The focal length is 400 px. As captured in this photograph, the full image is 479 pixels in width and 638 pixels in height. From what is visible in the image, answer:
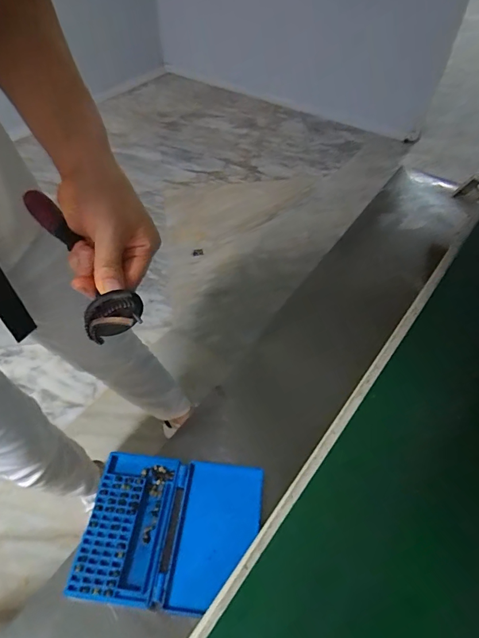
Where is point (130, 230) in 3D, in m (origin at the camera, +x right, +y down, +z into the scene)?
(-0.088, -0.072, 0.320)

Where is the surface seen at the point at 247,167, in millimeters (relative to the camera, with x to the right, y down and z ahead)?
(40, -720, 1890)

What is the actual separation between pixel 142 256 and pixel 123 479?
18.3 centimetres

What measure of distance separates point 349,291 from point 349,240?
81 millimetres

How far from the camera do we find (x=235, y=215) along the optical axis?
180.1 cm

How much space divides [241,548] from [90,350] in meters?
0.487

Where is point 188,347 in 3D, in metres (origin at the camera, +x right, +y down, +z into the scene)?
(-0.175, 0.097, 1.354)

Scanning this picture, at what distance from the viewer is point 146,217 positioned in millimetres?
332

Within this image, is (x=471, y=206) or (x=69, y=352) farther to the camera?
(x=69, y=352)

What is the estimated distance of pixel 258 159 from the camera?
1891mm

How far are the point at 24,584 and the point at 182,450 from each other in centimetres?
75.8

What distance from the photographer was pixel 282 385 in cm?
47.5

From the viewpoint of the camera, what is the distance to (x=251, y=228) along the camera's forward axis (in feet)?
5.776

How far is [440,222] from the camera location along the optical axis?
0.533 metres

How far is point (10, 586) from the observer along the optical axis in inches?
33.74

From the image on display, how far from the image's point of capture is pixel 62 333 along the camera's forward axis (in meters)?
0.647

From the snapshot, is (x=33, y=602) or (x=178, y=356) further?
(x=178, y=356)

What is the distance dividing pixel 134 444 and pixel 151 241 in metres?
0.851

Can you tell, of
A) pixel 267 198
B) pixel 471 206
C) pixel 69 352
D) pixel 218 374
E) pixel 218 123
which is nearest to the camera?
pixel 471 206

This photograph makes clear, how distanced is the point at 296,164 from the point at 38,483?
173.5 cm

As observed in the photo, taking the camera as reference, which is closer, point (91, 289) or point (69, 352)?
point (91, 289)

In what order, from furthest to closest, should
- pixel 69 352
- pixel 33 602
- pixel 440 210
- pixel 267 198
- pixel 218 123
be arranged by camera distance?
pixel 218 123, pixel 267 198, pixel 69 352, pixel 440 210, pixel 33 602

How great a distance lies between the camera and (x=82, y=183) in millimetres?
313
